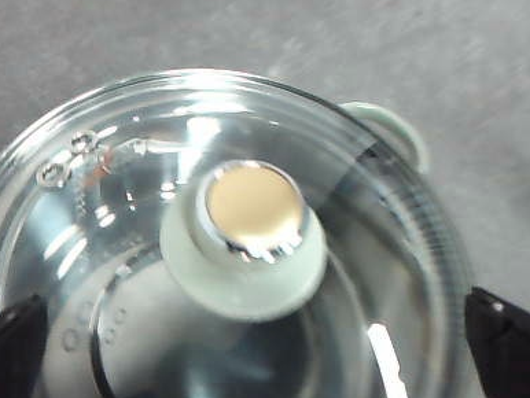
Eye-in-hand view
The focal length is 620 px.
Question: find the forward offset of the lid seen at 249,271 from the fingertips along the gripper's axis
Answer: The lid seen at 249,271 is 104 mm ahead.

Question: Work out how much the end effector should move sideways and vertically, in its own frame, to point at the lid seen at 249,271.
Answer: The gripper should go 3 mm to the left and 46 mm down.

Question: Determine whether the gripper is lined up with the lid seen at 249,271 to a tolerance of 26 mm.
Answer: nope

